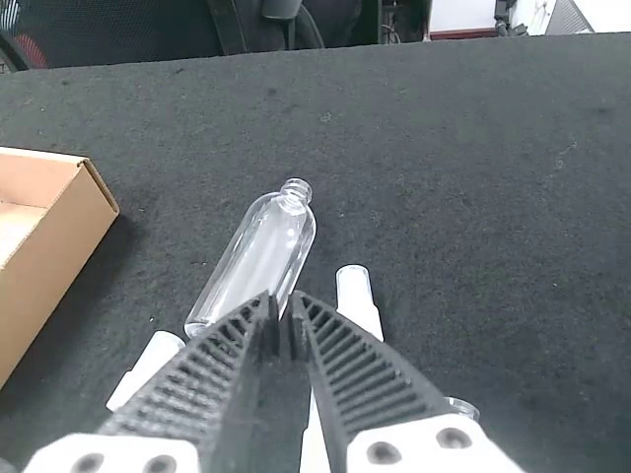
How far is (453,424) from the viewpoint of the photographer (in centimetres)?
7.9

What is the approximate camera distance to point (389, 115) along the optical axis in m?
0.318

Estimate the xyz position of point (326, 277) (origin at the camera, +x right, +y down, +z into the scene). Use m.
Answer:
(0.010, 0.025, 0.247)

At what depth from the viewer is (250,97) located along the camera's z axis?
35.1 cm

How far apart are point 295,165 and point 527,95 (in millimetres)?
170

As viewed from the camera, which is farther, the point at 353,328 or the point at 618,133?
the point at 618,133

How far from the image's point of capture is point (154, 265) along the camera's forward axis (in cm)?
26.6

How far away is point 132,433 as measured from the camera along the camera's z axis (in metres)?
0.082

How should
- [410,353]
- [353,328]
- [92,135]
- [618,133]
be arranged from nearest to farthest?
[353,328], [410,353], [618,133], [92,135]

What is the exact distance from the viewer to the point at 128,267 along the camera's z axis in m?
0.267

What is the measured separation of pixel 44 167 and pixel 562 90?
343 mm

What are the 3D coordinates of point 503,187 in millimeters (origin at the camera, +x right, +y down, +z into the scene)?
(116, -27, 268)

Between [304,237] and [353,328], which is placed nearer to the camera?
[353,328]

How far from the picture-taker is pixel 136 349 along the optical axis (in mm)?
235

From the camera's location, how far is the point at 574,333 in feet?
0.694

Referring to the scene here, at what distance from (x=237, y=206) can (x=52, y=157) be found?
0.366 feet

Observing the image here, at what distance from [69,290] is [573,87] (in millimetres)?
353

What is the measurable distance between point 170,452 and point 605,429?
0.191 meters

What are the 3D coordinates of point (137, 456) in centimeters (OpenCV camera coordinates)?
(-2.8, 3.7, 7.3)

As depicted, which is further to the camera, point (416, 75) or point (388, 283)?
point (416, 75)

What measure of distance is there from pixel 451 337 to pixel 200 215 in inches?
6.53

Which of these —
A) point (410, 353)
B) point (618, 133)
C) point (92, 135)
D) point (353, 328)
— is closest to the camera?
point (353, 328)

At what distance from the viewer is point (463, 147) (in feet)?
0.956
